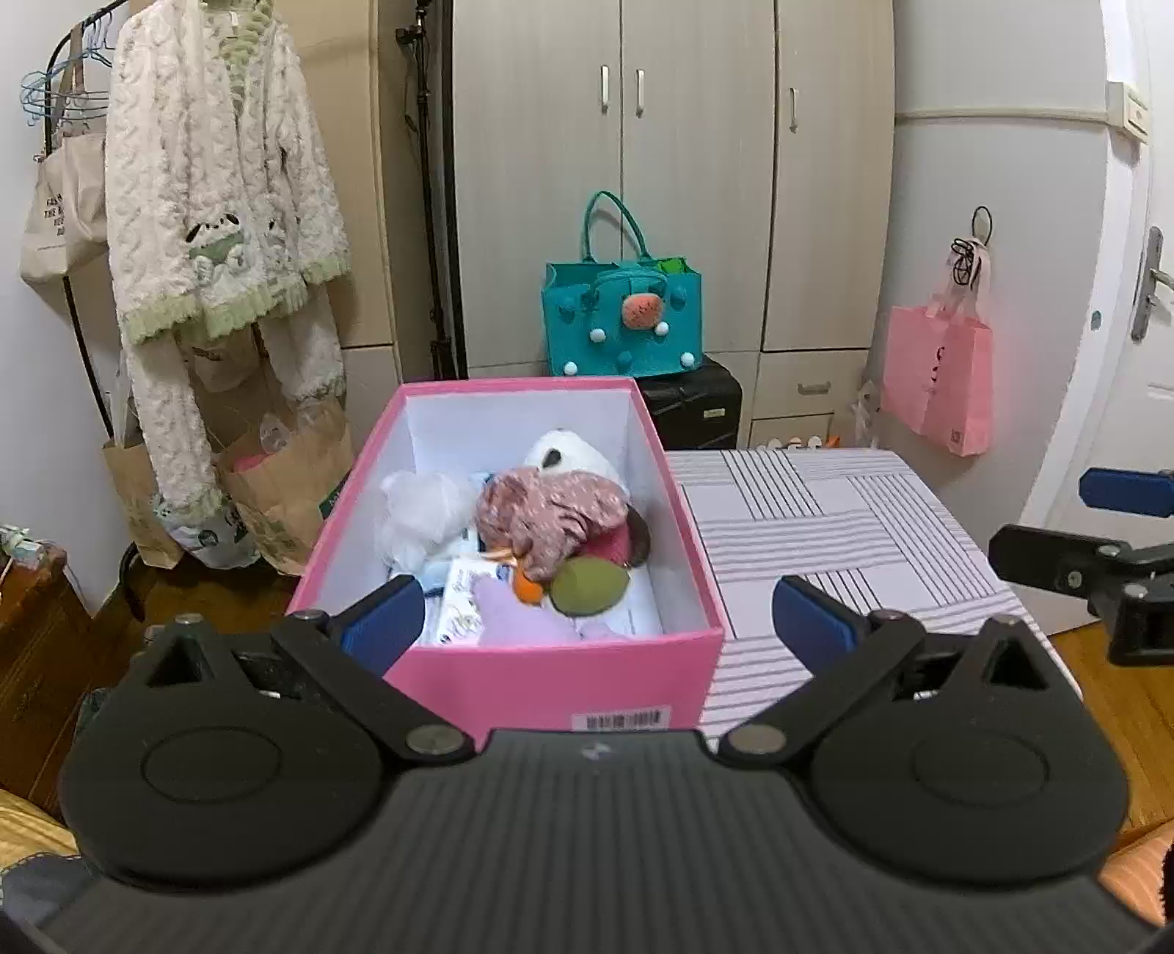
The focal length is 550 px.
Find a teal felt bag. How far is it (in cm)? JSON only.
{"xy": [629, 319], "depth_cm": 93.3}
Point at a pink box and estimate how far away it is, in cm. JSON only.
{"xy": [446, 425], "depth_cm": 46.3}
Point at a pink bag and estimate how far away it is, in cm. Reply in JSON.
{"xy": [939, 392], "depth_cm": 94.9}
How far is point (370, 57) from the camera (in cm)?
86.0
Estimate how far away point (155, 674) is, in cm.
6.0
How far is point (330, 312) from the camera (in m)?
1.104
